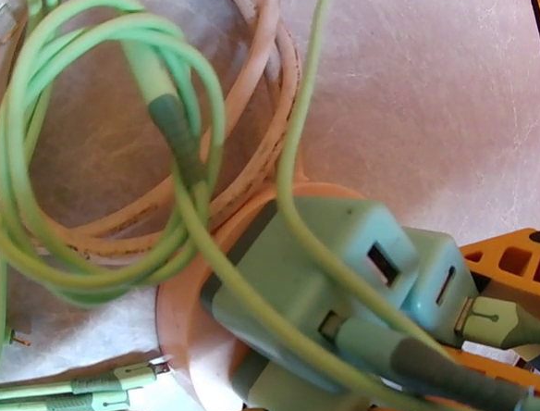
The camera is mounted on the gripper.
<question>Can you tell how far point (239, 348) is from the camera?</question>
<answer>The depth of point (239, 348) is 119 mm.</answer>
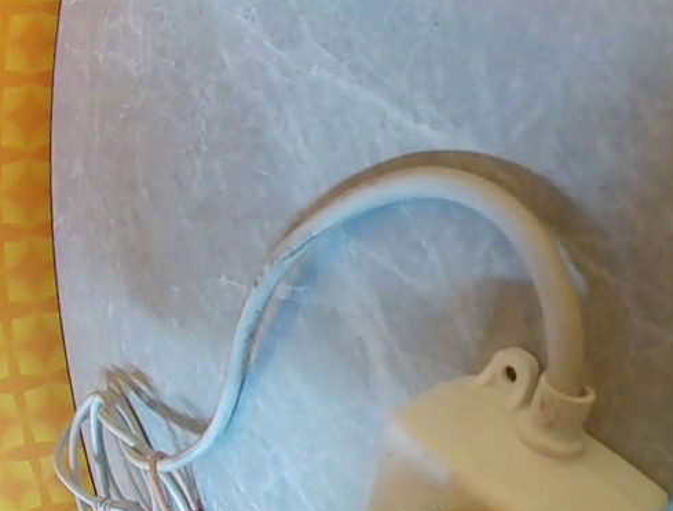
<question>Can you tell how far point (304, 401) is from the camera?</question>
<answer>The depth of point (304, 401) is 181 mm.</answer>
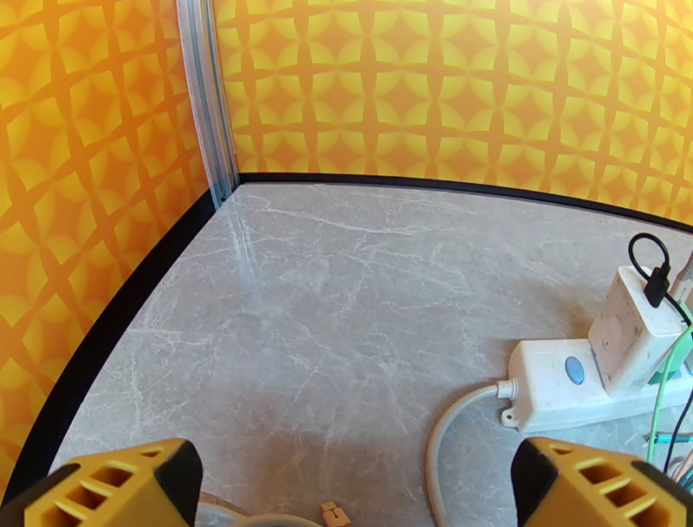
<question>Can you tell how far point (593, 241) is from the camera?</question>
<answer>The depth of point (593, 241) is 295 mm.</answer>
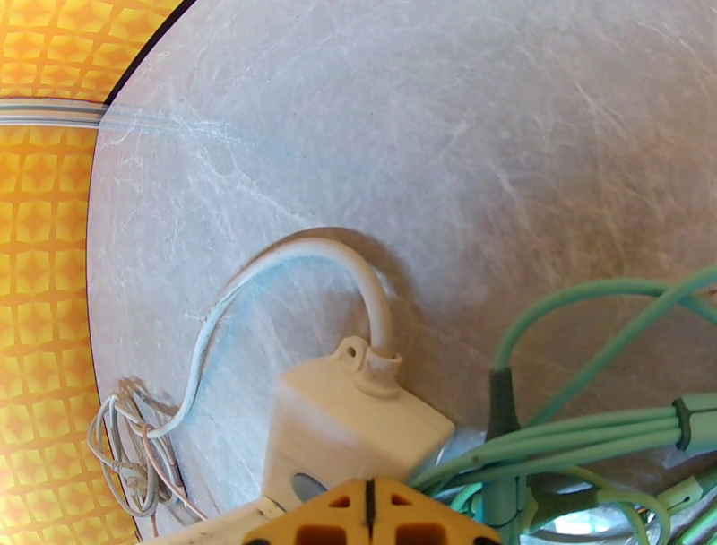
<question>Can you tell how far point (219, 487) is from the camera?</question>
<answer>The depth of point (219, 487) is 217 mm.</answer>
